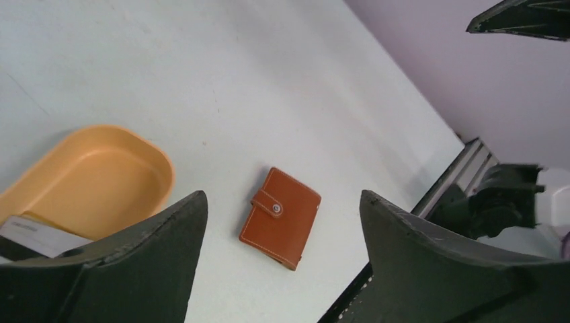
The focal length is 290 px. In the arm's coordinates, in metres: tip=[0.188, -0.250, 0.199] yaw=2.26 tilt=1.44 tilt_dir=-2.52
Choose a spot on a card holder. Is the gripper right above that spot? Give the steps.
Card holder: pixel (286, 202)
Where the gripper would land: (205, 266)
Error right in the image ≈ 0.081 m
Error up in the image ≈ 0.076 m
Image right, in the arm's axes = (cos(yaw), sin(yaw)) = (cos(2.26), sin(2.26)) = (-0.636, 0.772)
Image up, in the arm's axes = (-sin(yaw), cos(yaw)) = (-0.772, -0.636)
Move = error right × image right + error up × image up = 0.081 × (-0.636, 0.772) + 0.076 × (-0.772, -0.636) = (-0.110, 0.014) m
Target = tip + move = (0.188, -0.250) + (-0.110, 0.014) = (0.078, -0.236) m
Length of the move = √((-0.110)² + 0.014²) = 0.111 m
Lined up (within 0.02 m)? 0.111 ≥ 0.02, so no
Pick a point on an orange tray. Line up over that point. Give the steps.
Orange tray: pixel (97, 184)
Where the gripper would land: (205, 266)
Error right in the image ≈ -0.116 m
Error up in the image ≈ 0.066 m
Image right, in the arm's axes = (cos(yaw), sin(yaw)) = (cos(2.26), sin(2.26)) = (-0.636, 0.772)
Image up, in the arm's axes = (-sin(yaw), cos(yaw)) = (-0.772, -0.636)
Move = error right × image right + error up × image up = -0.116 × (-0.636, 0.772) + 0.066 × (-0.772, -0.636) = (0.023, -0.132) m
Target = tip + move = (0.188, -0.250) + (0.023, -0.132) = (0.211, -0.382) m
Length of the move = √(0.023² + (-0.132)²) = 0.134 m
Lined up already (within 0.02 m)? 0.134 ≥ 0.02, so no
